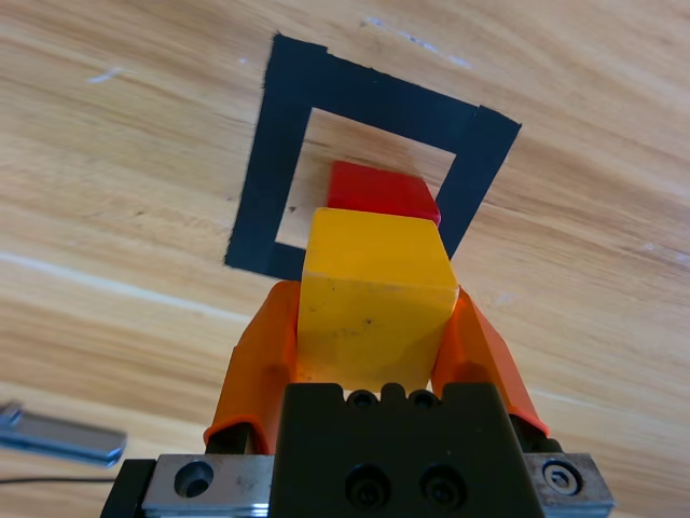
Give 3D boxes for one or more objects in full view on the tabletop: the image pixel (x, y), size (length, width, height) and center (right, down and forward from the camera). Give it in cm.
1. red block: [354, 187]; [3.9, 0.7, 3.8]; [1.4, -2.8, 16.4] cm

